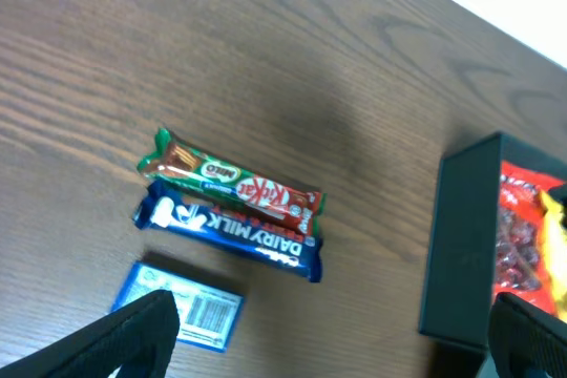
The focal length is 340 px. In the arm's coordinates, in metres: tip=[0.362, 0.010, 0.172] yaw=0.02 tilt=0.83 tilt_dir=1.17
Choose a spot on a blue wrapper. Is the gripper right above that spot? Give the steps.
Blue wrapper: pixel (258, 240)
Spot straight below the gripper: (233, 297)
Offset right in the picture ≈ 0.016 m
Offset up in the picture ≈ 0.040 m
Picture right, in the arm's axes = (cos(yaw), sin(yaw)) = (cos(0.02), sin(0.02)) = (1.000, 0.020)
Picture up, in the arm's axes = (-sin(yaw), cos(yaw)) = (-0.020, 1.000)
Move = offset right * picture right + offset up * picture up = 0.016 * (1.000, 0.020) + 0.040 * (-0.020, 1.000) = (0.015, 0.040) m
Target = tip + move = (0.362, 0.010) + (0.015, 0.040) = (0.377, 0.050) m
Length of the move = sqrt(0.015^2 + 0.040^2) = 0.043 m
Lined up (within 0.02 m)? 0.043 >= 0.02, so no
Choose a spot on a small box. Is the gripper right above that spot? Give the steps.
Small box: pixel (461, 253)
Spot straight below the gripper: (233, 297)
Offset right in the picture ≈ 0.183 m
Offset up in the picture ≈ 0.036 m
Picture right, in the arm's axes = (cos(yaw), sin(yaw)) = (cos(0.02), sin(0.02)) = (1.000, 0.020)
Picture up, in the arm's axes = (-sin(yaw), cos(yaw)) = (-0.020, 1.000)
Move = offset right * picture right + offset up * picture up = 0.183 * (1.000, 0.020) + 0.036 * (-0.020, 1.000) = (0.182, 0.040) m
Target = tip + move = (0.362, 0.010) + (0.182, 0.040) = (0.544, 0.050) m
Length of the move = sqrt(0.182^2 + 0.040^2) = 0.186 m
Lined up (within 0.02 m)? 0.186 >= 0.02, so no
